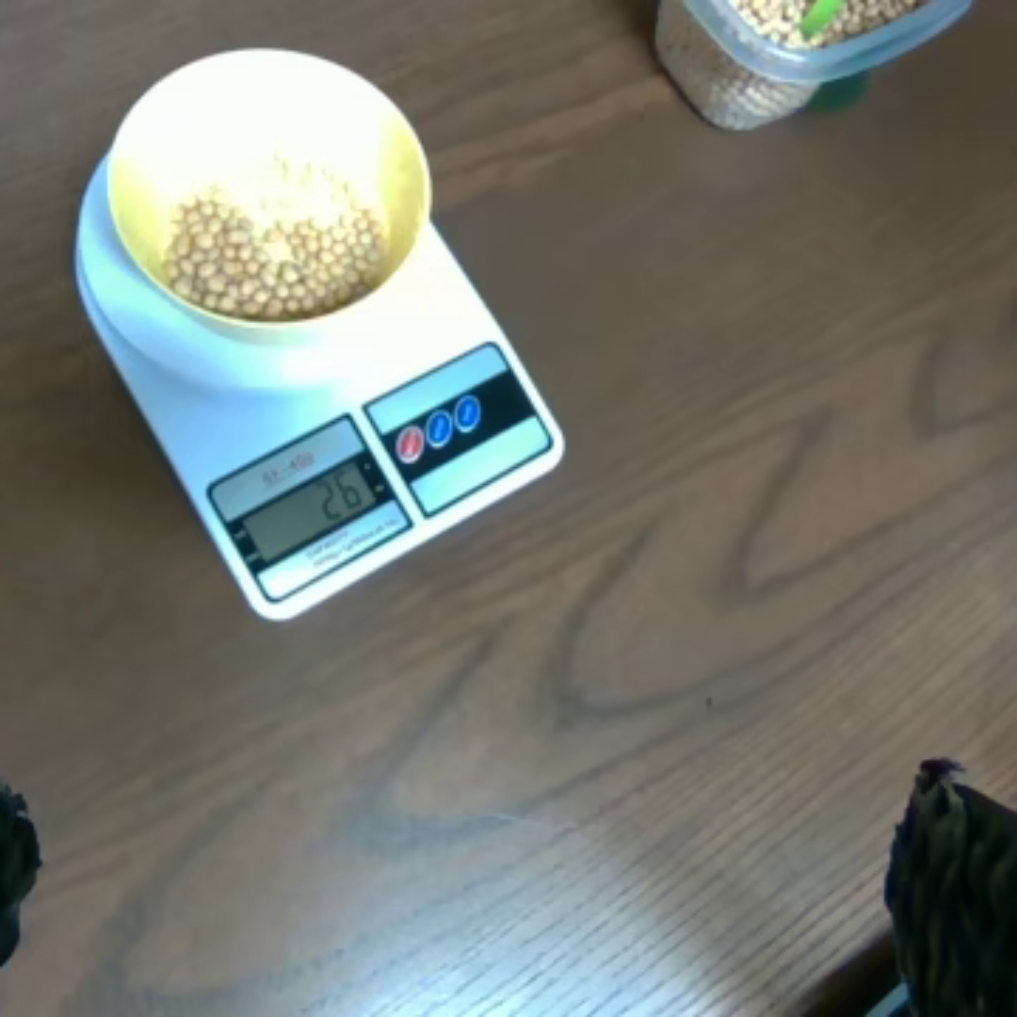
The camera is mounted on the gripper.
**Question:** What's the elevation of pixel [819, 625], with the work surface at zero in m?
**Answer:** 0.000

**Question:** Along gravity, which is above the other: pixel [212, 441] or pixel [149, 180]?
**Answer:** pixel [149, 180]

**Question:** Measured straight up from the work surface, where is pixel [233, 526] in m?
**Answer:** 0.019

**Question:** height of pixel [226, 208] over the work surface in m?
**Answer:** 0.048

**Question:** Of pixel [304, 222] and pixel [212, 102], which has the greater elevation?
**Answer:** pixel [212, 102]

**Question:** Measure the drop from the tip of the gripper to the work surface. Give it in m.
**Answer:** 0.285

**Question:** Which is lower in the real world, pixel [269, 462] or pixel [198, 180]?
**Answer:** pixel [269, 462]

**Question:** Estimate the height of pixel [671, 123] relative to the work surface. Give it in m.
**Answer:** 0.000

